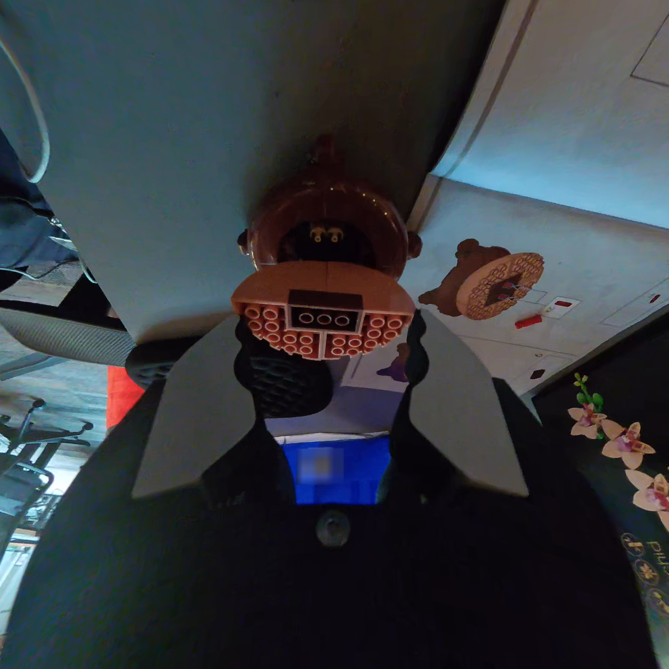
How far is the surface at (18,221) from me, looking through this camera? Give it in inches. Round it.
I'd say 8 inches.
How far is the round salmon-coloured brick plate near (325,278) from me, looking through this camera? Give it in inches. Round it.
I'd say 5 inches.
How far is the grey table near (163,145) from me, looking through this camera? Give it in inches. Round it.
I'd say 5 inches.
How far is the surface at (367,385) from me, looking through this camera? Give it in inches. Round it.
I'd say 11 inches.
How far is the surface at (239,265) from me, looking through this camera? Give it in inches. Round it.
I'd say 7 inches.
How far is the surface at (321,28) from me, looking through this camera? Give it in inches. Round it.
I'd say 4 inches.
